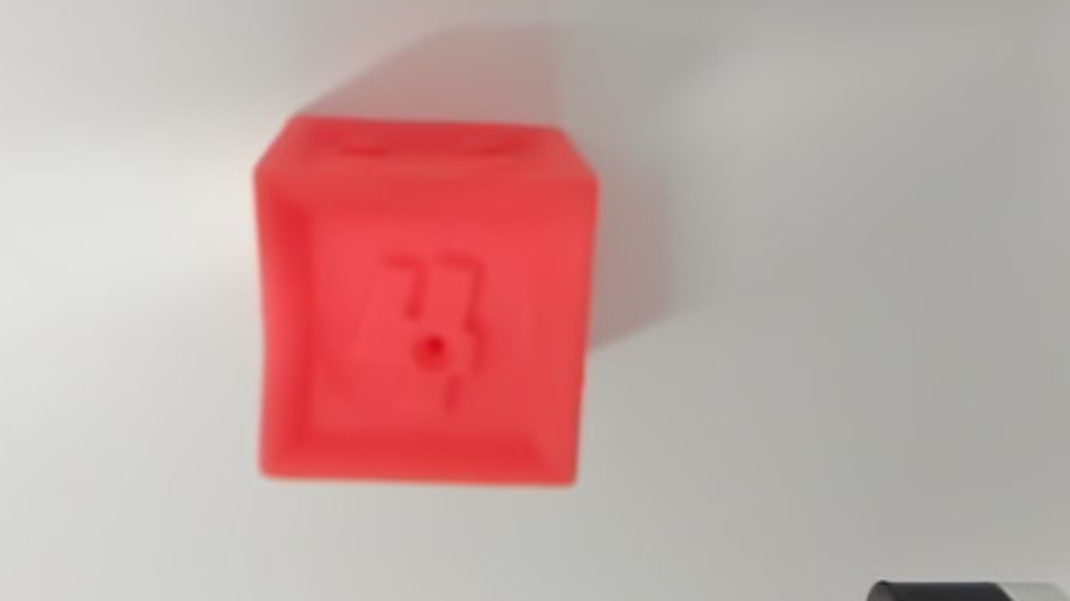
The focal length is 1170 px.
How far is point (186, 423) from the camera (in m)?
0.249
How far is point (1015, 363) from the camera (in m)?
0.242
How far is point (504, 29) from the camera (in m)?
0.225
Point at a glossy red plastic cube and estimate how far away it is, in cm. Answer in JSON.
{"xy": [425, 244], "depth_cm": 18.8}
